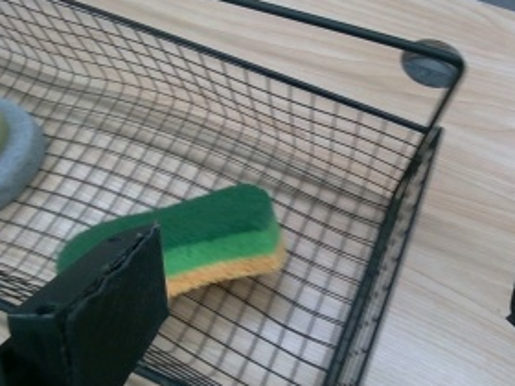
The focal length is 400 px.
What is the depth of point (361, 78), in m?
0.30
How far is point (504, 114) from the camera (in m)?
0.29
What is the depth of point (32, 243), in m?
0.23
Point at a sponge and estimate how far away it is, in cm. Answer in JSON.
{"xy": [223, 245], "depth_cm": 17.3}
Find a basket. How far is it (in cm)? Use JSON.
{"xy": [173, 122], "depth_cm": 27.5}
